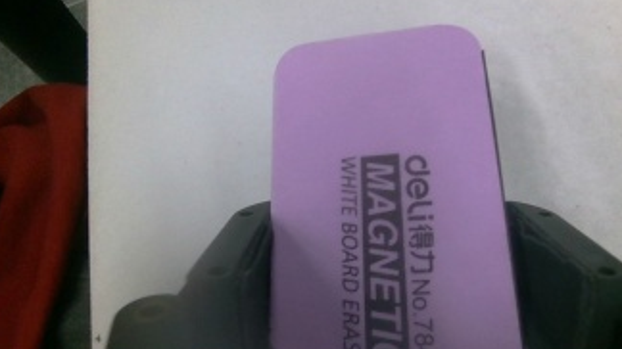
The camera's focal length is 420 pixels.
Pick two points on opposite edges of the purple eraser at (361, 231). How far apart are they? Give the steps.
Physical size ≈ 4.3 cm
Opposite edges: (275, 231), (505, 231)
Size in pixels = 505 - 275 = 230 px
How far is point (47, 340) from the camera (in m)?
0.20
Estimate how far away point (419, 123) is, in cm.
8.1
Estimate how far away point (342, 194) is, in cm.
8.0
